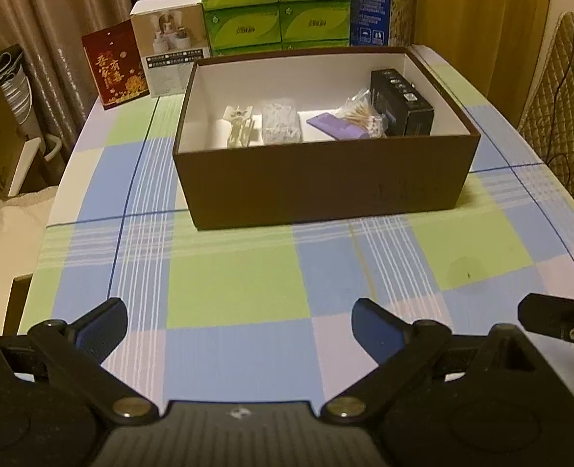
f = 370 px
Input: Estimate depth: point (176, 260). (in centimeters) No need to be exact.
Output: 41 cm
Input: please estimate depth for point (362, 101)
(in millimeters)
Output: 561 mm
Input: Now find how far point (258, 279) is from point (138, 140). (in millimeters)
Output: 344 mm
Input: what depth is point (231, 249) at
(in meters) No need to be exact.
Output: 0.42 m
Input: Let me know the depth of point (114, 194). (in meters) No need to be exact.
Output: 0.48 m
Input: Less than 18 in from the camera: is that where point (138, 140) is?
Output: nope
